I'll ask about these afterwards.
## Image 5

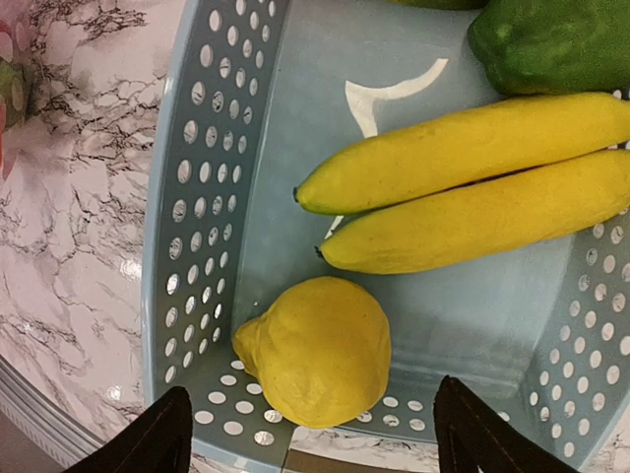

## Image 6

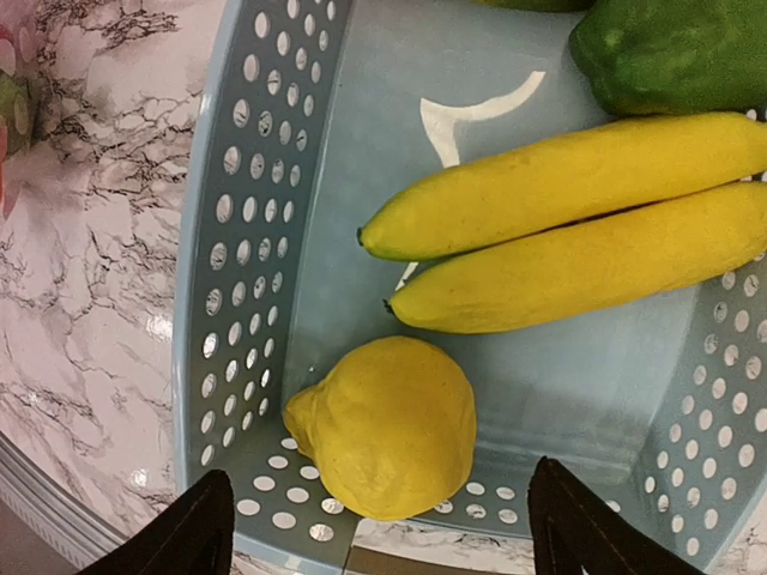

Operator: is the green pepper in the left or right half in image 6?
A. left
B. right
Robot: B
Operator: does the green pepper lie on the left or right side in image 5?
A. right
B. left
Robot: A
